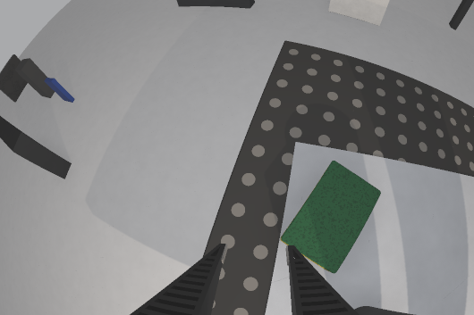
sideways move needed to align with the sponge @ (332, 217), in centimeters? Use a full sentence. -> The horizontal offset in the image from the tool tip to the sponge @ (332, 217) is 6.6 centimeters to the right.
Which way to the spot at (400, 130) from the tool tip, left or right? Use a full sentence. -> Relative to my fingers, the spot at (400, 130) is on my right.
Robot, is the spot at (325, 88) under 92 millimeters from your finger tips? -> no
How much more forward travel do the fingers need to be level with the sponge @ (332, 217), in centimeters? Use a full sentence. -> Along the gripper's pointing direction, the sponge @ (332, 217) lies ahead of the fingertips by 4.5 centimeters.
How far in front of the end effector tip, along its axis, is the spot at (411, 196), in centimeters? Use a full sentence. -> Moving straight along its axis, the tool tip reaches the level of the spot at (411, 196) after 7.8 centimeters.
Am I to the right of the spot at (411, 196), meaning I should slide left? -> no
